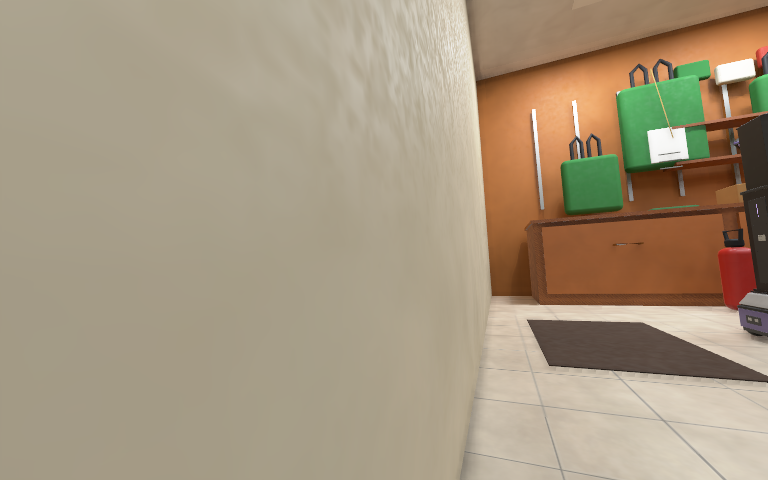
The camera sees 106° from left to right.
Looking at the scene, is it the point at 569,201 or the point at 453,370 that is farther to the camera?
the point at 569,201

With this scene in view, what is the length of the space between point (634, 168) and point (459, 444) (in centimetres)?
397.2

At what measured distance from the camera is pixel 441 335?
584mm

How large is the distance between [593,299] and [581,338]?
5.026 feet

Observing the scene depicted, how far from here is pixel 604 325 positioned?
2.031 meters

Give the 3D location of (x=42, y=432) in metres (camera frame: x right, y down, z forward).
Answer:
(-0.092, 0.052, 0.078)

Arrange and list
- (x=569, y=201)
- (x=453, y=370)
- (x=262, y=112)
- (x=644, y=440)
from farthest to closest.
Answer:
(x=569, y=201)
(x=644, y=440)
(x=453, y=370)
(x=262, y=112)

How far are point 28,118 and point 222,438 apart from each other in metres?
0.131

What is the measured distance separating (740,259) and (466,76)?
263.5 cm

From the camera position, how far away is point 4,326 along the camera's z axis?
7.3cm

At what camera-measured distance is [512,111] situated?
4.140m

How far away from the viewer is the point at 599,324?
2.067 m

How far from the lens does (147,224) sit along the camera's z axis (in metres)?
0.105

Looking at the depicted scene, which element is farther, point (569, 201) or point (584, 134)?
point (584, 134)

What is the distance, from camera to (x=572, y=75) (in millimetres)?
3891

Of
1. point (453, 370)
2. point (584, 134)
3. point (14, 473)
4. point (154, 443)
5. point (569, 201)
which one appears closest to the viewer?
point (14, 473)

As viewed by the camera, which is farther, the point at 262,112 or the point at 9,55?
the point at 262,112

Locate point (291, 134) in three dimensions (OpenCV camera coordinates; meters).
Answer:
(-0.059, -0.067, 0.185)

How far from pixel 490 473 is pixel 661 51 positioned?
514.7cm

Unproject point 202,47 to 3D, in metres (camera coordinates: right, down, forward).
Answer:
(-0.082, -0.087, 0.130)

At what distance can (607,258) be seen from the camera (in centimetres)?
289.1

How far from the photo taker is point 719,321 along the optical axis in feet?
6.692

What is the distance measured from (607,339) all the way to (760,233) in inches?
39.34
